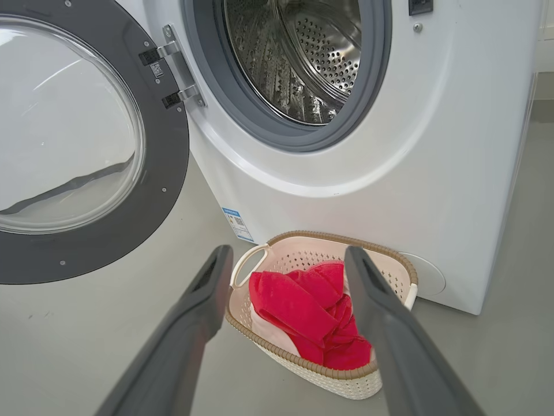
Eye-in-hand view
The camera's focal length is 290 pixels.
What is the distance between the camera and the spot at [11, 57]? Answer: 13.6 inches
The spot at [485, 307] — depth? Answer: 18.1 inches
depth of the spot at [269, 30] Answer: 23.6 inches
Compute the norm of the vector from the spot at [7, 212] to the spot at [485, 307]. Answer: 29.0 inches
